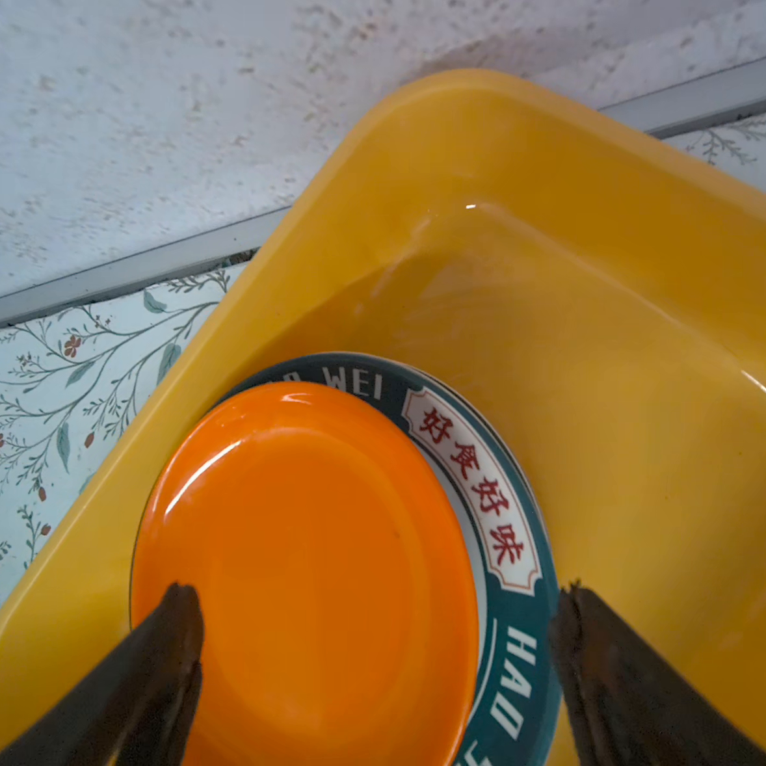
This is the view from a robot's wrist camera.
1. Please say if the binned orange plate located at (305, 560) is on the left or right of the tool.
left
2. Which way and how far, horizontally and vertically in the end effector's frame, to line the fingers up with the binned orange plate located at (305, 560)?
3.0 cm to the left / 5.6 cm down
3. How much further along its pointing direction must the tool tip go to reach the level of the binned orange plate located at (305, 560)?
6.2 cm
